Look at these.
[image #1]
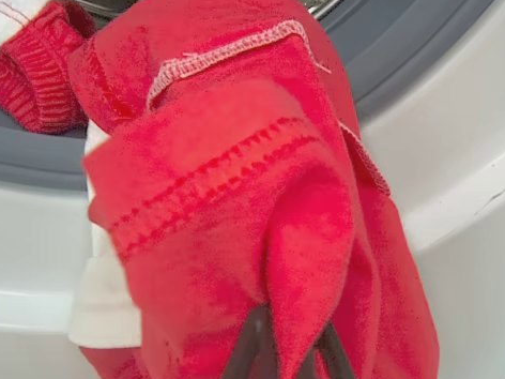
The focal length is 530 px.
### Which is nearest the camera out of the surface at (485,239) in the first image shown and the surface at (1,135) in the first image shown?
the surface at (1,135) in the first image shown

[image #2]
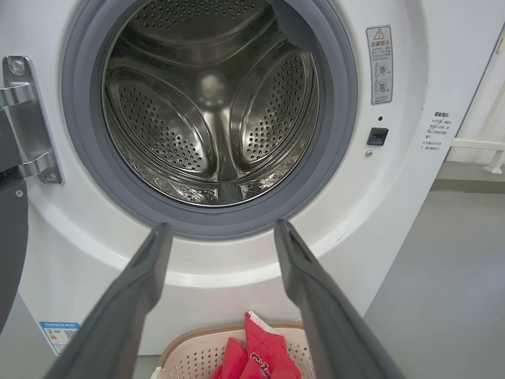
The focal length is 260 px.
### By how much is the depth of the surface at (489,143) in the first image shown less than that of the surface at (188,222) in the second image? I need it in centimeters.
12.1cm

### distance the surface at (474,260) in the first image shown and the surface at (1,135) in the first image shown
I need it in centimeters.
23.7cm

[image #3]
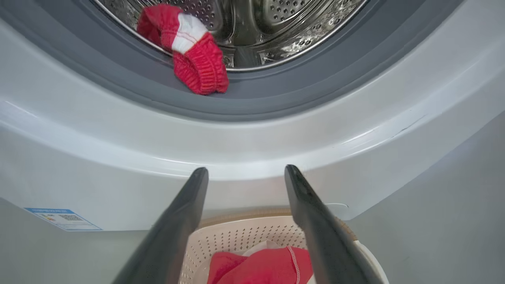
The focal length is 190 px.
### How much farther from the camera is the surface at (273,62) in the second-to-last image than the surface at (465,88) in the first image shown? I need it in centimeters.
10.3cm

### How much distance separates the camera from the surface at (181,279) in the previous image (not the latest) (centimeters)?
38.8cm

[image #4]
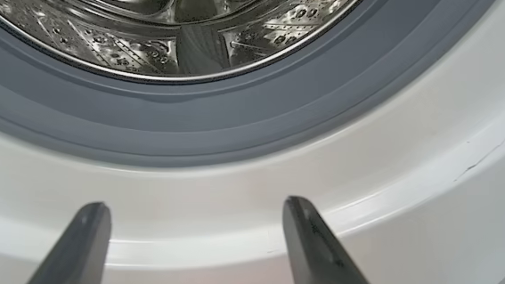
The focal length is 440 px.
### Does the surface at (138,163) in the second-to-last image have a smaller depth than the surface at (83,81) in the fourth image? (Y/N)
Y

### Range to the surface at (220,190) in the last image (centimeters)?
28.0cm

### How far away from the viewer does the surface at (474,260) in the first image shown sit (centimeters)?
27.9cm

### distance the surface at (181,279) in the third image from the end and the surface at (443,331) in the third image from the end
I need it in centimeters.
63.7cm

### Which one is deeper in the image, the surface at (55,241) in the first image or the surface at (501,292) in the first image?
the surface at (501,292) in the first image

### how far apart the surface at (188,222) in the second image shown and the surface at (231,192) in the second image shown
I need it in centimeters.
7.9cm

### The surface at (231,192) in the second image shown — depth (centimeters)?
39.6cm

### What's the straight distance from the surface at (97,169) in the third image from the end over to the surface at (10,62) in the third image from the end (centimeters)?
13.4cm

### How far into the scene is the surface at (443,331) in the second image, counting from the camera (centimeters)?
62.8cm

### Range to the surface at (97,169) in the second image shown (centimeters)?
29.2cm

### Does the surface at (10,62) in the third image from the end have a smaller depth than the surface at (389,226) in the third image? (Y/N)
Y

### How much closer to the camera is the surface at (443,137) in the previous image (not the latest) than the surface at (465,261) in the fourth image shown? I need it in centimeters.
15.1cm

